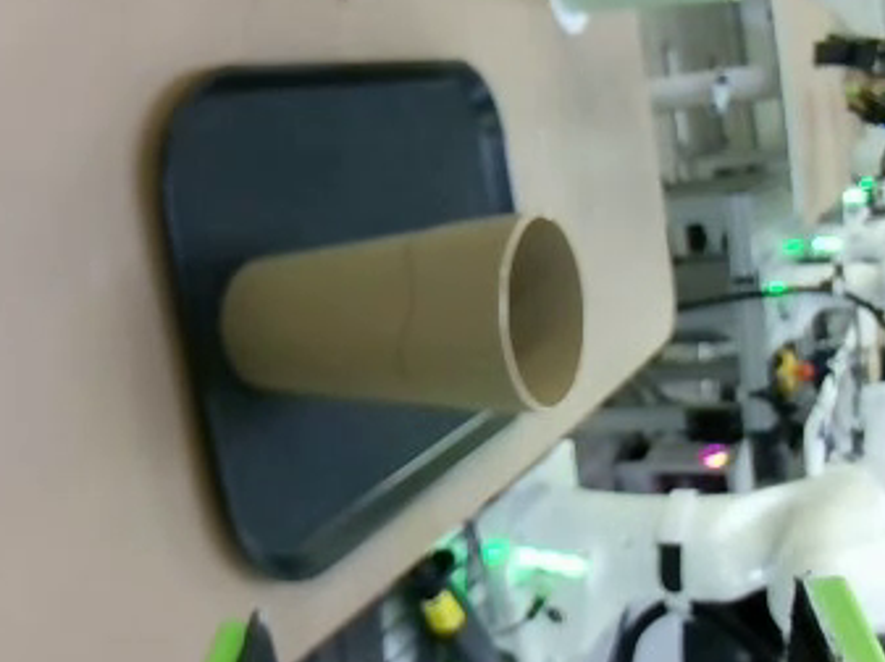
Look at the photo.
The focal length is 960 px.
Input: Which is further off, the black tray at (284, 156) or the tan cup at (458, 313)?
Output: black tray
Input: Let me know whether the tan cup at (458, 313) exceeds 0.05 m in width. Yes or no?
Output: Yes
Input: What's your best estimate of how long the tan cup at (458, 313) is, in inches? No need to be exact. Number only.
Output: 7
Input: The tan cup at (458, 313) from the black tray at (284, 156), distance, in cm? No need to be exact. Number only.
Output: 18
